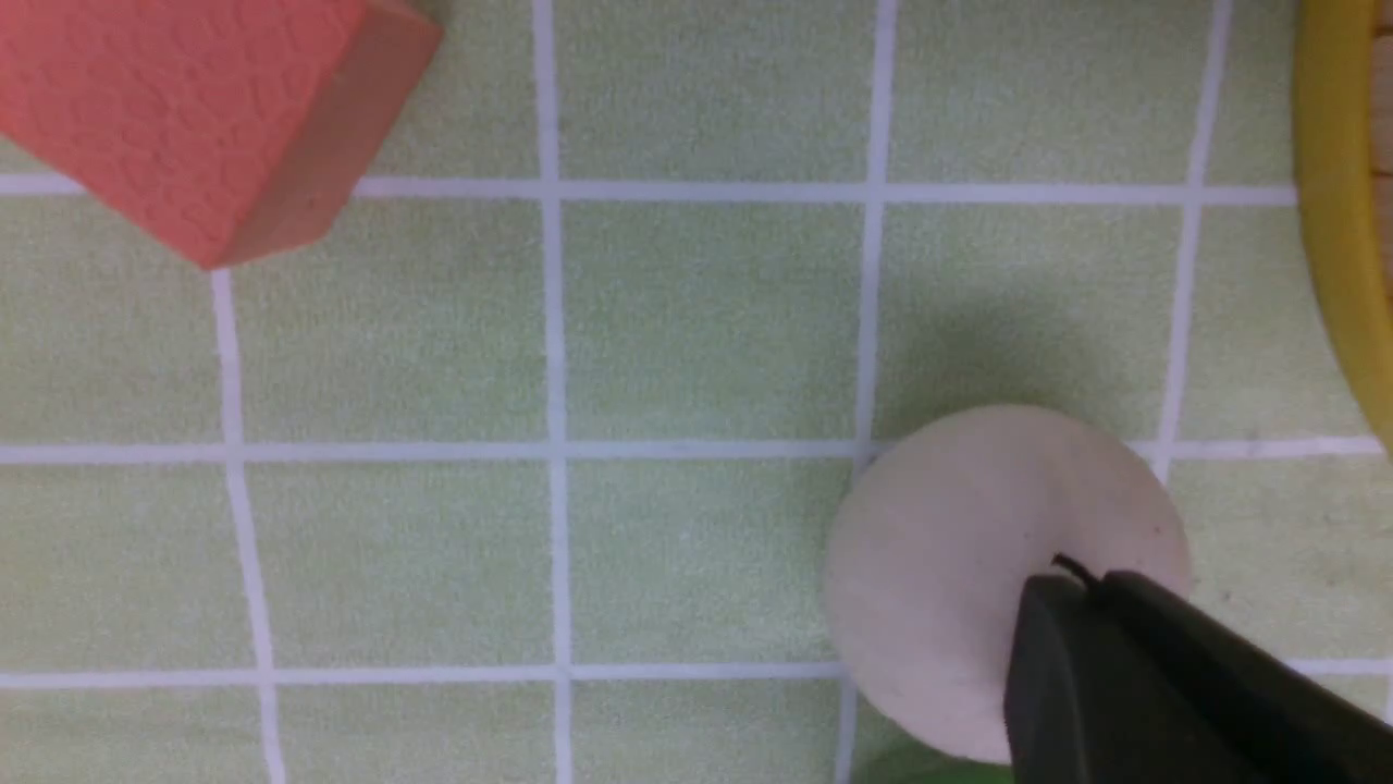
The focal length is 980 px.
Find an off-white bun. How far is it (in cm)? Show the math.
Position in the image: (1008, 488)
Opposite edges: (859, 687), (1123, 444)
Apparent size = √((1123 − 859)² + (687 − 444)²) = 359 px
Actual size ≈ 4.7 cm
Distance = focal length × actual size / apparent size = 980 × 4.7 / 359 = 12.8 cm
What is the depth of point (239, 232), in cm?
10.8
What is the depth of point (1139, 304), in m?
0.150
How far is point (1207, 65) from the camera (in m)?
0.141
